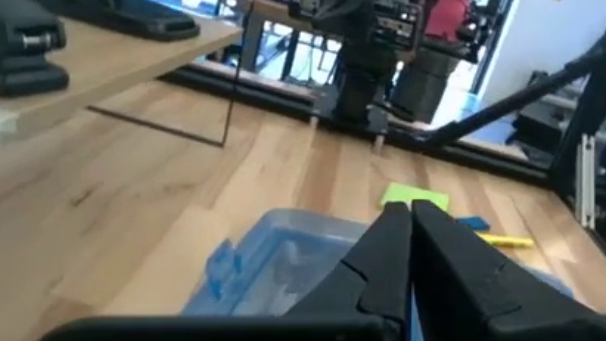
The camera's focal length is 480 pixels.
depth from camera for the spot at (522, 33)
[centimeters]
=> 424.3 centimeters
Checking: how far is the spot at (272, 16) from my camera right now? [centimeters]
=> 189.3 centimeters
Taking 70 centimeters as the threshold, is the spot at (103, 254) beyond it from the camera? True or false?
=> False
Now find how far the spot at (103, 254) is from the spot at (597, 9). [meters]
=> 4.862 meters
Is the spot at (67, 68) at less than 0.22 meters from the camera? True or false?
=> False
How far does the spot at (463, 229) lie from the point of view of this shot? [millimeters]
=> 86 millimeters
